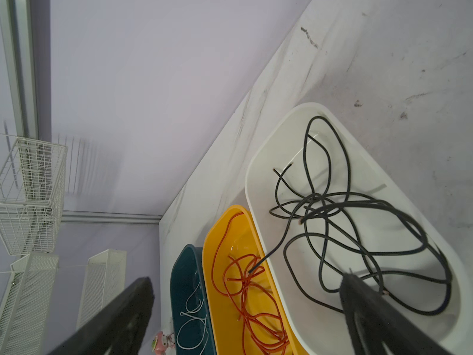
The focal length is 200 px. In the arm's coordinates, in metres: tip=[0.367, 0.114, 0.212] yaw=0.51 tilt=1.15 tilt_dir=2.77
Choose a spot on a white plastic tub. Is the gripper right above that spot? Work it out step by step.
White plastic tub: at (317, 324)
Where the gripper would land: (396, 259)
Offset right in the picture ≈ -0.075 m
Offset up in the picture ≈ -0.065 m
Picture right, in the arm's axes = (cos(yaw), sin(yaw)) = (cos(0.51), sin(0.51)) = (0.873, 0.488)
Picture up, in the arm's axes = (-sin(yaw), cos(yaw)) = (-0.488, 0.873)
Move = offset right × picture right + offset up × picture up = -0.075 × (0.873, 0.488) + (-0.065) × (-0.488, 0.873) = (-0.034, -0.093) m
Goal = tip + move = (0.367, 0.114) + (-0.034, -0.093) = (0.333, 0.021) m
Length of the move = √((-0.034)² + (-0.093)²) = 0.099 m
Lined up (within 0.02 m)? 0.099 ≥ 0.02, so no
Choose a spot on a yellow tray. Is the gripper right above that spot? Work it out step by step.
Yellow tray: at (241, 243)
Where the gripper would land: (396, 259)
Offset right in the picture ≈ -0.259 m
Offset up in the picture ≈ 0.013 m
Picture right, in the arm's axes = (cos(yaw), sin(yaw)) = (cos(0.51), sin(0.51)) = (0.873, 0.488)
Picture up, in the arm's axes = (-sin(yaw), cos(yaw)) = (-0.488, 0.873)
Move = offset right × picture right + offset up × picture up = -0.259 × (0.873, 0.488) + 0.013 × (-0.488, 0.873) = (-0.232, -0.115) m
Goal = tip + move = (0.367, 0.114) + (-0.232, -0.115) = (0.135, -0.001) m
Length of the move = √((-0.232)² + (-0.115)²) = 0.259 m
Lined up (within 0.02 m)? 0.259 ≥ 0.02, so no
